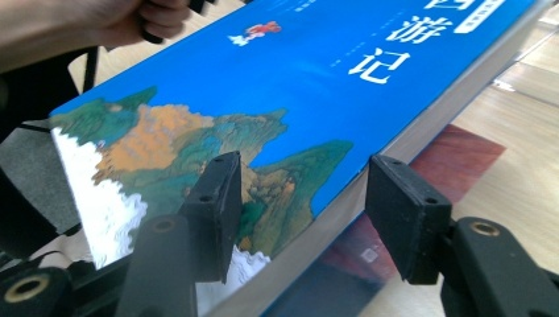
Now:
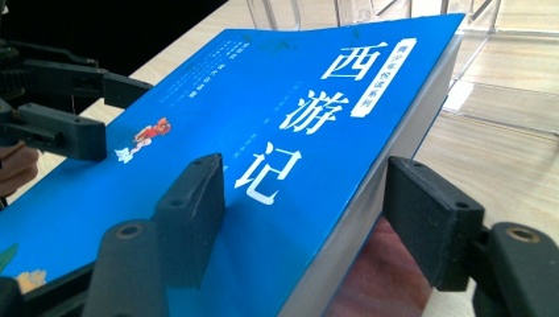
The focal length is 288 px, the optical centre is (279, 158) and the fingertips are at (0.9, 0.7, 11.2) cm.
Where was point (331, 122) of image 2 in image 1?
[436, 36]
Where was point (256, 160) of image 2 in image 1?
[367, 58]
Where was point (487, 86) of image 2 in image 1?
[543, 71]
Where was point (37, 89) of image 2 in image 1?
out of view
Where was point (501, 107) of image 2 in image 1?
[553, 91]
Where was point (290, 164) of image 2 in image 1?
[399, 61]
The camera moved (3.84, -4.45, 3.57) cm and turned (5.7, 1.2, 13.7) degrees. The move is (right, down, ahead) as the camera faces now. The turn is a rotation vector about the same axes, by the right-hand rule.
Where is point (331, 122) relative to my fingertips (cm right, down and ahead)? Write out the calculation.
In image 1: (436, 36)
Lens distortion: small
Corrected for the turn = (436, 36) rotated by (-5.7, -1.2, -13.7) degrees = (394, 39)
Parallax in y = 39 - 122 = -83 px
Pixels from centre = 39 - 158 = -119 px
Depth = (focal length * move down - pixels from centre * move ahead) / parallax = (288 * (-4.45) - (-119) * 3.57) / (-83) = (-1281.6 - (-424.83)) / (-83) = -856.77 / (-83) = 10.3 cm
Right of the camera = (x - centre x) * depth / focal length = (331 - 279) * 10.3 / 288 = 1.9 cm
Down from the camera = (y - centre y) * depth / focal length = (122 - 158) * 10.3 / 288 = -1.3 cm
Offset = (right, down, depth) - fingertips = (1.9, -1.3, 10.3) - (0.9, 0.7, 11.2) = (1.0, -2.0, -0.9) cm
Is that point where the fingertips would close? no
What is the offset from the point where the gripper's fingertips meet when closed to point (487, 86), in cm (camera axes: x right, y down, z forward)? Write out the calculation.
In image 1: (543, 71)
Lens distortion: small
Corrected for the turn = (543, 71) rotated by (-5.7, -1.2, -13.7) degrees = (500, 47)
Parallax in y = 47 - 86 = -39 px
Pixels from centre = 47 - 158 = -111 px
Depth = (focal length * move down - pixels from centre * move ahead) / parallax = (288 * (-4.45) - (-111) * 3.57) / (-39) = (-1281.6 - (-396.27)) / (-39) = -885.33 / (-39) = 22.7 cm
Right of the camera ~ 16.6 cm
Down from the camera ~ -5.7 cm
Offset = (right, down, depth) - fingertips = (16.6, -5.7, 22.7) - (0.9, 0.7, 11.2) = (15.7, -6.4, 11.5) cm
Is that point where the fingertips would close? no
